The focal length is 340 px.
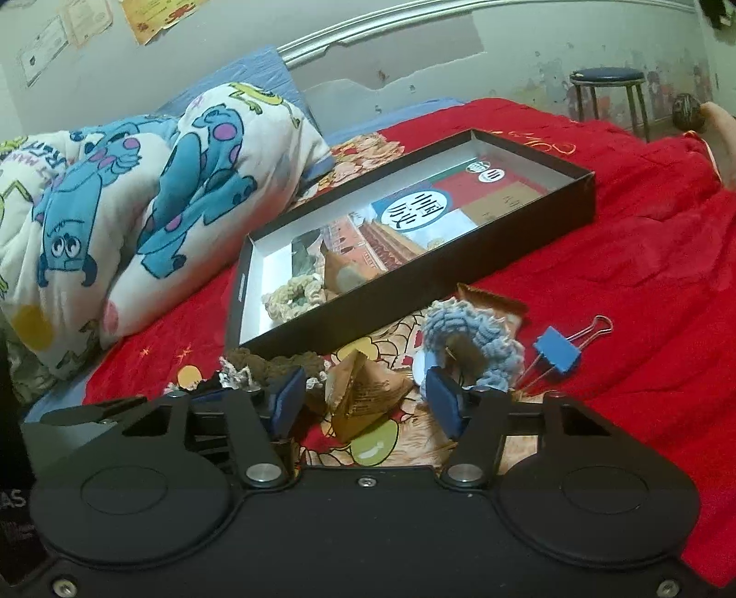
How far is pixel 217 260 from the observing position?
17.24 inches

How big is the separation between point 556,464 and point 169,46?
4.535 ft

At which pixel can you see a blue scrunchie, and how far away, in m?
(474,340), 0.142 m

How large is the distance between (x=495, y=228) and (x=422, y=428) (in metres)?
0.14

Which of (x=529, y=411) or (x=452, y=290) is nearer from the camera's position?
(x=529, y=411)

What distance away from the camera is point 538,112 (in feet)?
1.75

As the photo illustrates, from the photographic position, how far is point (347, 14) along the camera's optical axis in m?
0.90

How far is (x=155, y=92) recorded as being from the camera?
905 mm

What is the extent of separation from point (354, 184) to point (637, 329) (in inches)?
13.37

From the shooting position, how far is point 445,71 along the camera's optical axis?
105.2 cm

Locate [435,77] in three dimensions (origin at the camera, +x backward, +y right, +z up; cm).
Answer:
(-106.2, 25.4, 76.9)

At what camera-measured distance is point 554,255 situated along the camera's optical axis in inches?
8.98

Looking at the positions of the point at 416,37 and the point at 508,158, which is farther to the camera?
the point at 416,37

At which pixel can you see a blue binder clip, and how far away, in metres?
(558, 347), 0.159 metres

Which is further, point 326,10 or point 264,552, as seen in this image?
point 326,10

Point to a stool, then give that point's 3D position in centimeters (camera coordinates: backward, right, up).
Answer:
(608, 76), at (-75.4, 80.4, 70.7)

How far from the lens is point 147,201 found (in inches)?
16.75

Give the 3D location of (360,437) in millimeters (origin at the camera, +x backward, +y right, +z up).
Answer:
(-183, -3, -84)

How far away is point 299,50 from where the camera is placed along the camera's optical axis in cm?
94.4

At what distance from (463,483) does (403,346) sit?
0.568 feet

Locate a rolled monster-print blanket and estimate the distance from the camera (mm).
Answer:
(137, 193), 406 mm
